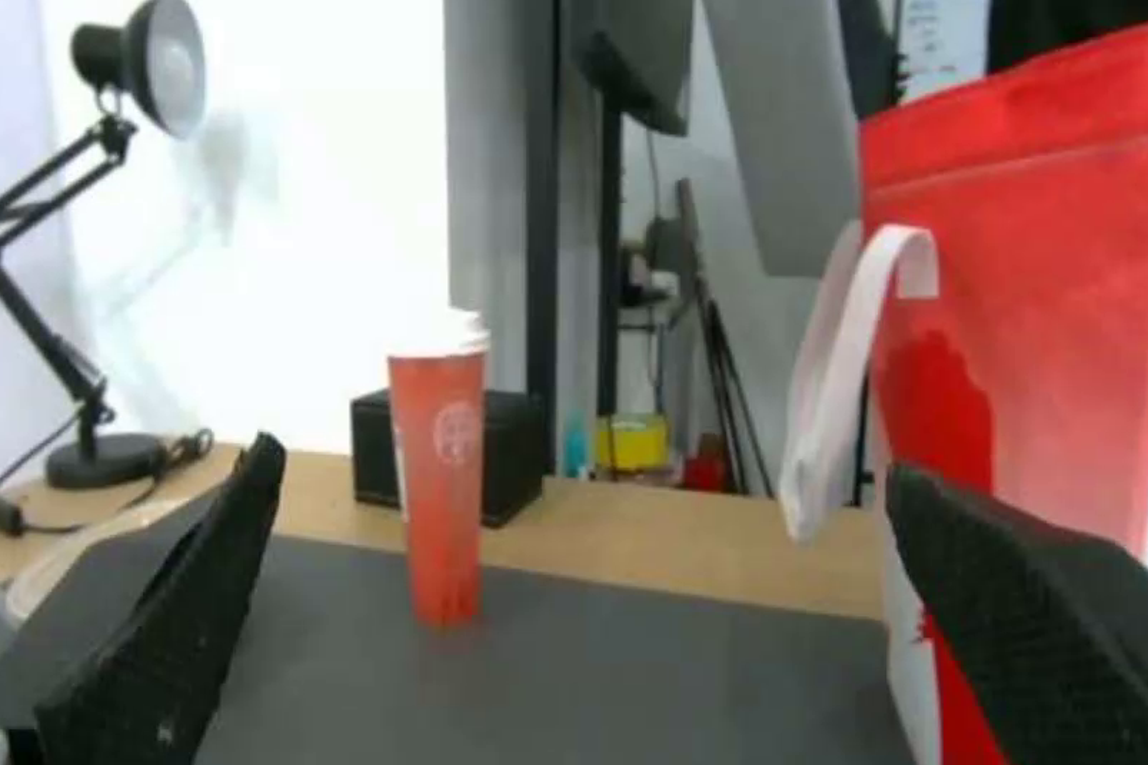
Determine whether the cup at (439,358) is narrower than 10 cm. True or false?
True.
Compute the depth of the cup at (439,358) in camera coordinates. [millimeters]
I'd estimate 519 mm.
